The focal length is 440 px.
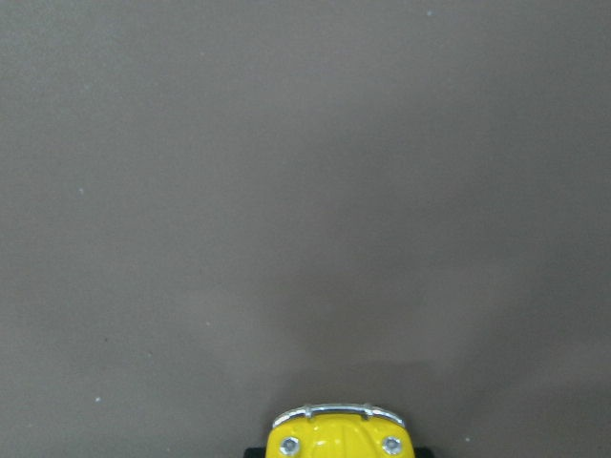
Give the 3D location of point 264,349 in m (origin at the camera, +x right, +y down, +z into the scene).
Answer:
(-0.014, 0.041, 0.153)

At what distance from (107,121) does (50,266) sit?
2.07 inches

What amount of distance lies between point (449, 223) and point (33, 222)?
140 millimetres

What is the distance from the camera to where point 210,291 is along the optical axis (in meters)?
0.151

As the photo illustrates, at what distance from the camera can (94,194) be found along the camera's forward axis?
0.148m

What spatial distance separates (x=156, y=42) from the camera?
0.476 feet

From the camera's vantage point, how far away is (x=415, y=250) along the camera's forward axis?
0.152 m

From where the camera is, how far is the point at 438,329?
0.154m

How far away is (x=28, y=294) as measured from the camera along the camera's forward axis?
0.490 ft

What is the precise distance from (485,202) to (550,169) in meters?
0.025

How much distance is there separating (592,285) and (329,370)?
0.317 ft

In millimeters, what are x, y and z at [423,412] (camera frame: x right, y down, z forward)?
(42, 64, 156)

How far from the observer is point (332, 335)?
0.153 m

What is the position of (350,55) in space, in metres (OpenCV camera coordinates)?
(0.015, -0.058, 0.147)

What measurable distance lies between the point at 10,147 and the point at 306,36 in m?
0.105

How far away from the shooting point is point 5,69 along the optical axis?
14.4cm

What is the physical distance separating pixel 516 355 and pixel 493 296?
0.023 m

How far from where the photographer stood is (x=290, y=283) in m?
0.152
